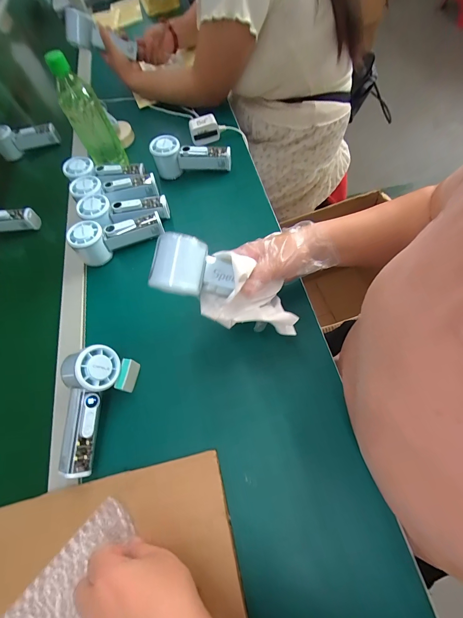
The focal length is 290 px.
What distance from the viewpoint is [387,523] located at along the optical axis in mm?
308

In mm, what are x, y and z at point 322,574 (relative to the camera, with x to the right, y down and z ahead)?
(90, 261, 287)

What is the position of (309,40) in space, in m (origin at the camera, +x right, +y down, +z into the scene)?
(0.157, -0.538, 0.583)

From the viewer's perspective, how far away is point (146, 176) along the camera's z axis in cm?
54.7

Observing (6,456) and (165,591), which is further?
(6,456)

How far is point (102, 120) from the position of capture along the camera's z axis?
20.64 inches

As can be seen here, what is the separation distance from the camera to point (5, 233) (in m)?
0.593

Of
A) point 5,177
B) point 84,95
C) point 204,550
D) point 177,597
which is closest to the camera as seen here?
point 177,597

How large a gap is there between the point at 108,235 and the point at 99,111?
243mm

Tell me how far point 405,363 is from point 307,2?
2.179ft

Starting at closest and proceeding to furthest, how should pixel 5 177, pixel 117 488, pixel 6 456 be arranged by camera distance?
1. pixel 117 488
2. pixel 6 456
3. pixel 5 177

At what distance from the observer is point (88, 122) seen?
0.522 m

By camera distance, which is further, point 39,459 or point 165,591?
point 39,459

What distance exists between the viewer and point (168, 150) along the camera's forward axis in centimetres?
53.3

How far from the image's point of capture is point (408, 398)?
0.704 feet

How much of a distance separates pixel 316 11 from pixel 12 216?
0.696 m

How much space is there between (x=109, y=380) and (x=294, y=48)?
714mm

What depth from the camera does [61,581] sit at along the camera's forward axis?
11.82 inches

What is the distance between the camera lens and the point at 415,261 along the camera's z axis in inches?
10.04

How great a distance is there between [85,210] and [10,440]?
0.611m

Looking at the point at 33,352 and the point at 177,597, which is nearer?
the point at 177,597

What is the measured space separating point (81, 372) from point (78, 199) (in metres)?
0.331

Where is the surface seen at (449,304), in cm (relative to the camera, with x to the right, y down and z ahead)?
(16.3, -0.4, 21.8)
